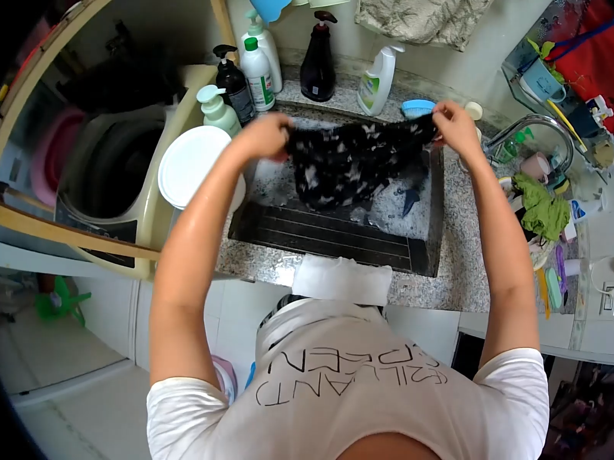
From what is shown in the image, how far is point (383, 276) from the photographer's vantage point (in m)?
0.488

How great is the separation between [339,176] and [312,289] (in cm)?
24.0

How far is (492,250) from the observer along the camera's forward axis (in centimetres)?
25.2

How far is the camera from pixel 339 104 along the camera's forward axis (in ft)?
1.909

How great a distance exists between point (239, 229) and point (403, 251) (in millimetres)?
420

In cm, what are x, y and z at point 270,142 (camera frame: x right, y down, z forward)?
(-4.8, -11.1, 28.4)

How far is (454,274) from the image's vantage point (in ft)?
1.615

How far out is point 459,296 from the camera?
0.480 metres

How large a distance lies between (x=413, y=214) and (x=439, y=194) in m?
0.094

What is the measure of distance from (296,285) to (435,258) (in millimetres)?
350

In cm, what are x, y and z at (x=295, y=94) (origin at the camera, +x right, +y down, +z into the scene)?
(-4.1, -38.3, 59.1)

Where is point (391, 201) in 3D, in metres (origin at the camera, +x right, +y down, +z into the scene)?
(0.231, -0.080, 0.621)

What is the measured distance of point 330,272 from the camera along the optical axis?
48.5 centimetres

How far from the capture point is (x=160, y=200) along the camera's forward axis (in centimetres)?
41.0

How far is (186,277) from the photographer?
238 millimetres

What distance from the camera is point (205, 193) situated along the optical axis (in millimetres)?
259

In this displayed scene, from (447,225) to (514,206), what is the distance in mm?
223

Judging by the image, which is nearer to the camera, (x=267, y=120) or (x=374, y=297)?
(x=267, y=120)

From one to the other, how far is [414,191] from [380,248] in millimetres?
209
